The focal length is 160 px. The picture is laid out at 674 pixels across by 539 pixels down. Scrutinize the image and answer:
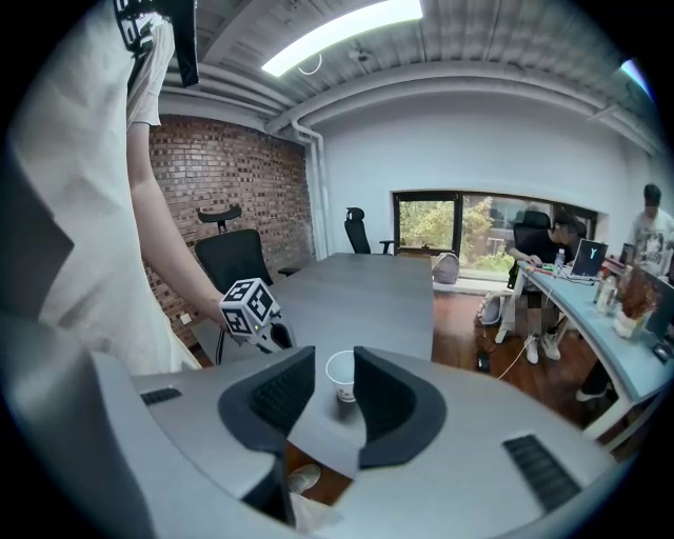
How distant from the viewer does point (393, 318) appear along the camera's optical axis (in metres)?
0.495

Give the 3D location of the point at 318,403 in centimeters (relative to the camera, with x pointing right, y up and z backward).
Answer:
(-3.9, -26.0, -25.2)

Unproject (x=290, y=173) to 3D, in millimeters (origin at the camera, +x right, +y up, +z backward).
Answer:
(-676, 1333, -1982)

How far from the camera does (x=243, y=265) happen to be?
1033 millimetres

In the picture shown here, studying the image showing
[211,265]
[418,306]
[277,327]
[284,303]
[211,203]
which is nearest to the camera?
[277,327]

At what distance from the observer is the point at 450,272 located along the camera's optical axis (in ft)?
5.735

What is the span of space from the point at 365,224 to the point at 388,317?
1.841 m

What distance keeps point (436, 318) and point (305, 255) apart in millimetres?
1956

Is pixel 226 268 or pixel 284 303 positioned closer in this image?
pixel 284 303

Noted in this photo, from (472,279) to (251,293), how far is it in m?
2.432

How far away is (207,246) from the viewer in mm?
830

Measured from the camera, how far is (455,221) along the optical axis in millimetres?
1712

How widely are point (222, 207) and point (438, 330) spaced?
2332 millimetres

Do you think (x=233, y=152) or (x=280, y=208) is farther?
(x=280, y=208)

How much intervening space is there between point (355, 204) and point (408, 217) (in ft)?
2.416

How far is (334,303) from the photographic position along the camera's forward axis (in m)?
0.614

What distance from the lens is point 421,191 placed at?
1739 mm

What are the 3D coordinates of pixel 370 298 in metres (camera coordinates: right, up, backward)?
(0.126, -0.120, -0.628)

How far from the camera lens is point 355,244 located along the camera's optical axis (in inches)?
61.01

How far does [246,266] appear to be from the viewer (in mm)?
1054

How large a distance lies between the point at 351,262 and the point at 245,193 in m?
1.418

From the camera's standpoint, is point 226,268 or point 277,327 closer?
point 277,327

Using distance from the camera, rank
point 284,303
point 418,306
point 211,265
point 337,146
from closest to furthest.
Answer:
point 418,306 → point 284,303 → point 211,265 → point 337,146
